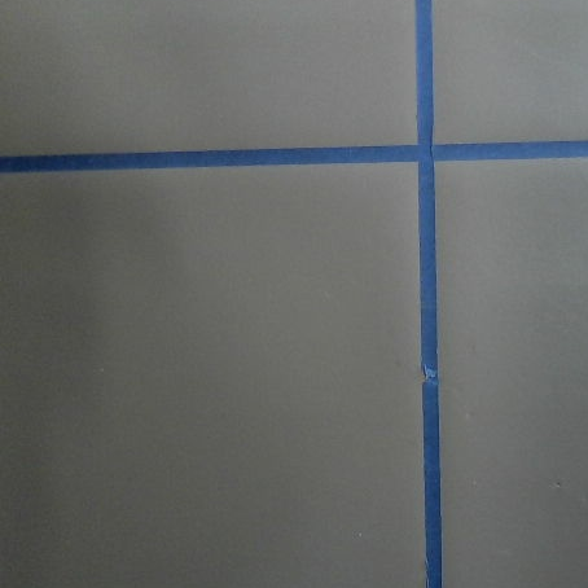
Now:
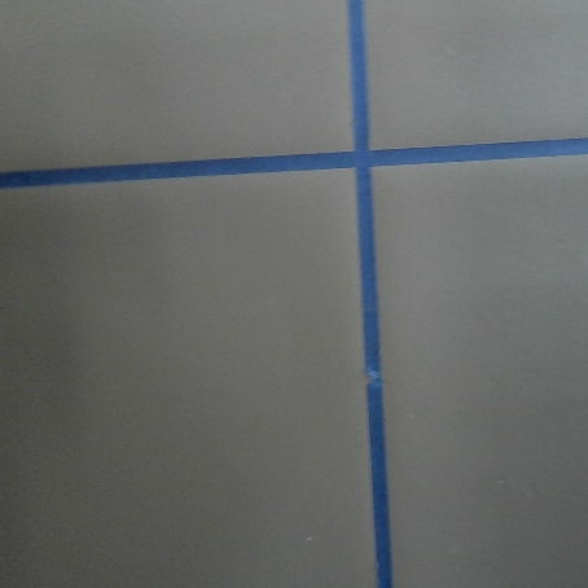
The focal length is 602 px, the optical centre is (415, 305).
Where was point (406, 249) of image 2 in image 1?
[467, 246]
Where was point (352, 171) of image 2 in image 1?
[415, 165]
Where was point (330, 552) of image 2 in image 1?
[380, 550]
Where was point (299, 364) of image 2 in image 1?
[355, 360]
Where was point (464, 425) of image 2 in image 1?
[519, 427]
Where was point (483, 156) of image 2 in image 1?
[550, 153]
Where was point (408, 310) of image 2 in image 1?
[467, 308]
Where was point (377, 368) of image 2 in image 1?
[433, 366]
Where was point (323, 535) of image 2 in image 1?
[372, 533]
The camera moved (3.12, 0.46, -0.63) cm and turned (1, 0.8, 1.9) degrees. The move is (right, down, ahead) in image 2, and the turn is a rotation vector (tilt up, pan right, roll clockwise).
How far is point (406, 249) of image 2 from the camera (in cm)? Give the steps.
Match in image 1: (467, 246)
Lens distortion: small
Without the rotation = (467, 246) rotated by (-1, -0.8, -1.9) degrees = (457, 255)
Shift in x = 457 - 406 = 51 px
Pixels from centre = 457 - 415 = 42 px
Depth = (focal length * move right - pixels from centre * move ahead) / shift = (602 * 3.12 - 42 * (-0.63)) / 51 = (1878.24 - (-26.46)) / 51 = 1904.7 / 51 = 37.3 cm
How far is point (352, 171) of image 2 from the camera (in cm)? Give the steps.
Match in image 1: (415, 165)
Lens distortion: small
Without the rotation = (415, 165) rotated by (-1, -0.8, -1.9) degrees = (402, 176)
Shift in x = 402 - 352 = 50 px
Pixels from centre = 402 - 415 = -13 px
Depth = (focal length * move right - pixels from centre * move ahead) / shift = (602 * 3.12 - (-13) * (-0.63)) / 50 = (1878.24 - 8.19) / 50 = 1870.05 / 50 = 37.4 cm
